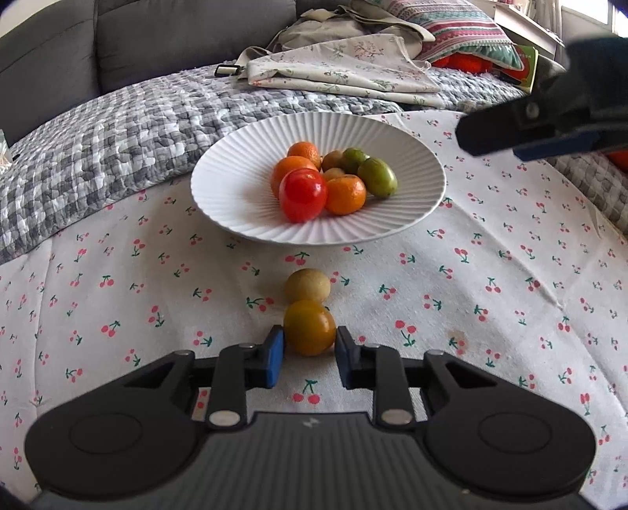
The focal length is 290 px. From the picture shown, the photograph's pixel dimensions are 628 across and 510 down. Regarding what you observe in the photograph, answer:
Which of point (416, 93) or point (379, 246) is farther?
point (416, 93)

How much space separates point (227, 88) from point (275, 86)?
0.248ft

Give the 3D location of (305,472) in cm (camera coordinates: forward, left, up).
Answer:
(4.5, 0.1, -3.9)

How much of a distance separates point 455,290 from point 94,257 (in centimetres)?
30.9

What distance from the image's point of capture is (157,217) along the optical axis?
0.25 meters

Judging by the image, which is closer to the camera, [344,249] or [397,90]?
[344,249]

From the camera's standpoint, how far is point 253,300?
18.9 cm

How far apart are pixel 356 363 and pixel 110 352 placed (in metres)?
0.17

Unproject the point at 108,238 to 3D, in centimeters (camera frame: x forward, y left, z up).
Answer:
(23.4, 19.5, 2.5)

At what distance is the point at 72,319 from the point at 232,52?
73.0cm

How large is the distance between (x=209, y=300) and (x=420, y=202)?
16.6 centimetres

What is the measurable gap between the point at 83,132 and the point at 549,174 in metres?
0.62

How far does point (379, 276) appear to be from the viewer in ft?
0.67

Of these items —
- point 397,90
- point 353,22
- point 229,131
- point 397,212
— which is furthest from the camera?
point 353,22

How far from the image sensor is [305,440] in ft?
0.18

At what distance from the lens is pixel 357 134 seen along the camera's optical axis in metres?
0.29

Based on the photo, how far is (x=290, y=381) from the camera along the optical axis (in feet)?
0.51

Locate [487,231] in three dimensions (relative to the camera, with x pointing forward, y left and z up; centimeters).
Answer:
(23.1, -16.2, 3.0)

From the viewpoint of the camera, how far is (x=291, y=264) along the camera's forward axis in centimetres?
21.1

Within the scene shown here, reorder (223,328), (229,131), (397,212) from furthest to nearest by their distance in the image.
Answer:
(229,131) > (397,212) > (223,328)

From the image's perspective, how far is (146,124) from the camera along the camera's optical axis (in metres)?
0.28

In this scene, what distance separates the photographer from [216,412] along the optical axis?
0.206 ft

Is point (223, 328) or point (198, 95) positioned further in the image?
point (198, 95)
